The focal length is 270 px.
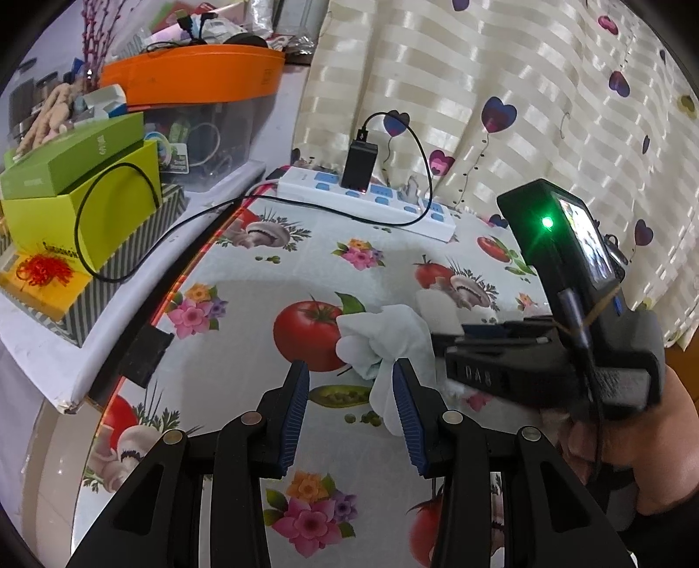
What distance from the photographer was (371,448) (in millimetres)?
157

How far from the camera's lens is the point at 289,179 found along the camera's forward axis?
0.339 meters

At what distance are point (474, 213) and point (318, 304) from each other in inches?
15.94

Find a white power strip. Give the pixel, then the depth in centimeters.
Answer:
[371,196], 35.1 centimeters

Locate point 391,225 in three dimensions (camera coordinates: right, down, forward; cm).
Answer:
(5.8, -9.7, 35.3)

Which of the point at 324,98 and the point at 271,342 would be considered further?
the point at 324,98

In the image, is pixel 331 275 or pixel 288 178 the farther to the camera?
pixel 288 178

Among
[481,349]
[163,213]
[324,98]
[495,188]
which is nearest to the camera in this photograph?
[481,349]

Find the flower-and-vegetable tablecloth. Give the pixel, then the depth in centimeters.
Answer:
(244, 270), 23.8 centimeters

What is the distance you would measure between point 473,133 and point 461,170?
74 millimetres

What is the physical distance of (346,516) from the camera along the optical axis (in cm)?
12.2

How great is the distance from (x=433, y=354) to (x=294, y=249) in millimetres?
177

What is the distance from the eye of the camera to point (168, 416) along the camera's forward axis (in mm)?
135

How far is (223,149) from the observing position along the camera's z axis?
1.104 ft

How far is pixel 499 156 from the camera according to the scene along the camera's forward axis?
0.361 meters

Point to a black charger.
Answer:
[359, 168]

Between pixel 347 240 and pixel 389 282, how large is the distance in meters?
0.074

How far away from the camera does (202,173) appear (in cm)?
31.8

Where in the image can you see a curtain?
(546, 87)

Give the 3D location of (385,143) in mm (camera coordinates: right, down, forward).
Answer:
(59, -251, 387)

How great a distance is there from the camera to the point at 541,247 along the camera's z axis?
93 mm

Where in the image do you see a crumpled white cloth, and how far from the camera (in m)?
(384,341), 0.172 m

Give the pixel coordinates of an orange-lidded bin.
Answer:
(192,74)
